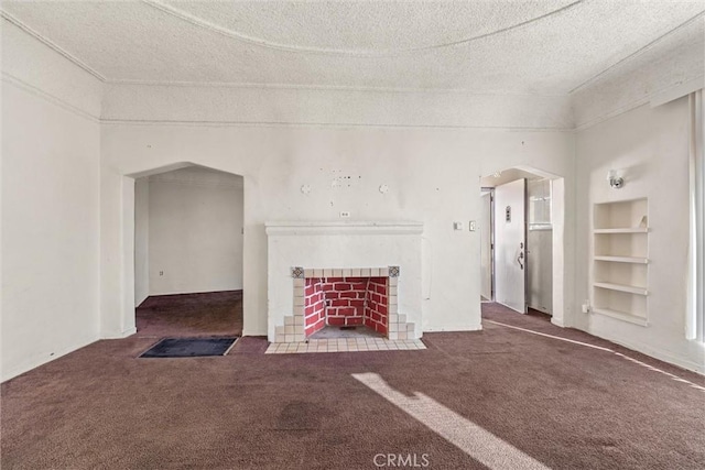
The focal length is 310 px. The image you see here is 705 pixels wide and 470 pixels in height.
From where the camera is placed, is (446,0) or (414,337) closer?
(446,0)

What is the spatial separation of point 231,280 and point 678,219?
6922 mm

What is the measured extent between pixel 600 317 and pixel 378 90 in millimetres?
3694

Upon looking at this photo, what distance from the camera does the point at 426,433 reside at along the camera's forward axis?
192 centimetres

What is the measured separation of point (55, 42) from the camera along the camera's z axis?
279cm

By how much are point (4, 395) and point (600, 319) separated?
222 inches

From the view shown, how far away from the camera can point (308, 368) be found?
2838 millimetres

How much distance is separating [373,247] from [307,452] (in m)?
2.22

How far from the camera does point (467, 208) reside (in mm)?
3943

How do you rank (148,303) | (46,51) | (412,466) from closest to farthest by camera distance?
(412,466)
(46,51)
(148,303)

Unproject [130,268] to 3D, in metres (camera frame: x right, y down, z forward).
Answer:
(-2.70, 0.40, 3.82)

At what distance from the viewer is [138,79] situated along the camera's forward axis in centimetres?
341

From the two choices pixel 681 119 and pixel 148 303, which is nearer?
pixel 681 119

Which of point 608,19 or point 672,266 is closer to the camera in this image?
point 608,19

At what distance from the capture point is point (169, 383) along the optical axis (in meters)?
2.56

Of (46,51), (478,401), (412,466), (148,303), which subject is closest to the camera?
(412,466)

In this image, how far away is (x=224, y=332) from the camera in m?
3.84

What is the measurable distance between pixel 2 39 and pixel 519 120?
5070 millimetres

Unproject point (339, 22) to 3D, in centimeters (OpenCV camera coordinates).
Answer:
(-10, -170, 251)

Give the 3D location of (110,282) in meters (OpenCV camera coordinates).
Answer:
(-2.83, 0.55, 3.68)

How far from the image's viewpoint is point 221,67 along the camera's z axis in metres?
3.18

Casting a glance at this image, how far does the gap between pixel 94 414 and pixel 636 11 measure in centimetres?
483

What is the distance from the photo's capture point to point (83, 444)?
183 centimetres
